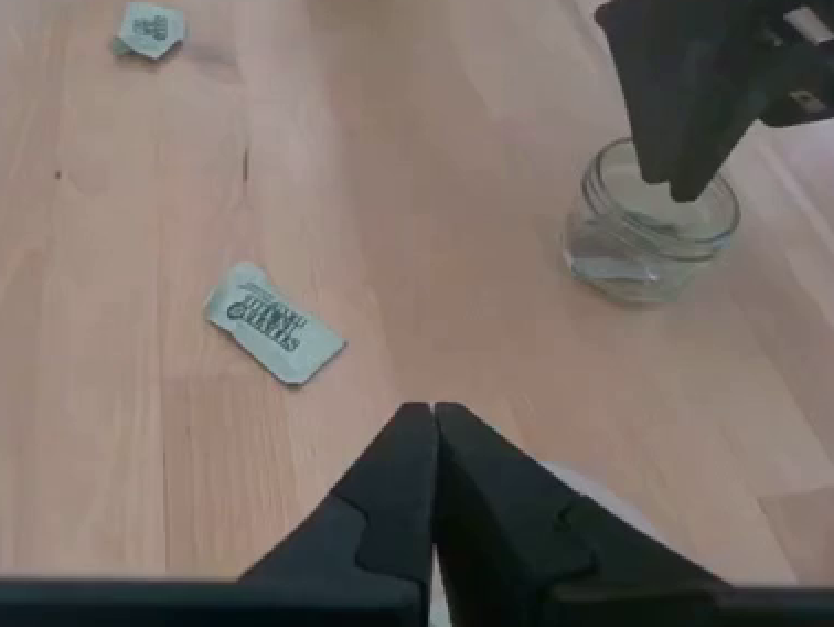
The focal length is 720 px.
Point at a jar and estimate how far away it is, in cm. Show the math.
Pixel: (647, 239)
Endpoints: (577, 200), (716, 256)
Span in the image = sqrt((716 - 577)^2 + (256 - 200)^2) = 150 px
True span ≈ 6.6 cm
Distance = focal length * true span / span in the image = 720 * 6.6 / 150 = 31.7 cm
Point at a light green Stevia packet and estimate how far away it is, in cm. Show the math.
Pixel: (283, 336)
Endpoints: (221, 283), (319, 366)
Span in the image = sqrt((319 - 221)^2 + (366 - 283)^2) = 128 px
True span ≈ 5.6 cm
Distance = focal length * true span / span in the image = 720 * 5.6 / 128 = 31.5 cm
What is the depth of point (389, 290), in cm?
32.5
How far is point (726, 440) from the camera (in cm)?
30.8
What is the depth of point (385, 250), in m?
0.34
